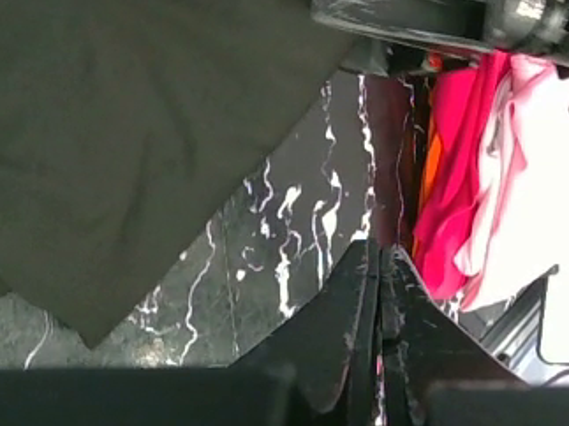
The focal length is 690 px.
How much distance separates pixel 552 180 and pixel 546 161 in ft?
0.09

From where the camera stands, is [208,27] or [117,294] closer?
[208,27]

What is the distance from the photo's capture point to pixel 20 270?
28.4cm

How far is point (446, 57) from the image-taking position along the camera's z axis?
345mm

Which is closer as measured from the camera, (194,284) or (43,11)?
(43,11)

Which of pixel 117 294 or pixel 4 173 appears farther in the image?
pixel 117 294

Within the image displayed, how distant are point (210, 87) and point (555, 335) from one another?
0.66 meters

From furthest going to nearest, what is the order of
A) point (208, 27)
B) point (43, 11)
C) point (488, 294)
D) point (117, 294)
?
point (488, 294)
point (117, 294)
point (208, 27)
point (43, 11)

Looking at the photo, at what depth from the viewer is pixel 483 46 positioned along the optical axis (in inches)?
12.33

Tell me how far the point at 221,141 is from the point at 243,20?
0.06 metres

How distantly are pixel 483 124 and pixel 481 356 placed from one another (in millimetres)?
433

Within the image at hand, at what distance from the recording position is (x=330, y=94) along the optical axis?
421mm

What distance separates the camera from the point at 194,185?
12.75 inches

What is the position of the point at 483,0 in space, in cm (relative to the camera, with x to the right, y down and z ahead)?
(9.3, -10.0, 30.7)

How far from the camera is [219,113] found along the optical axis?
0.32 metres

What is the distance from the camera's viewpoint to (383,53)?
1.246 feet

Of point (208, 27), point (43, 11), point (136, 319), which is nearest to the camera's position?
point (43, 11)

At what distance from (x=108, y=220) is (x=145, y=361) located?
0.349ft

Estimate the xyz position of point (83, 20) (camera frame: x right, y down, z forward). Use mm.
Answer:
(-74, -72, 263)

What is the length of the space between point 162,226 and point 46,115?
0.08 meters

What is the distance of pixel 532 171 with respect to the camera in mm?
510

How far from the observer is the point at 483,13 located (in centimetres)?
30.8

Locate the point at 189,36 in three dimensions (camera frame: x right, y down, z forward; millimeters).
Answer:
(-39, -74, 291)
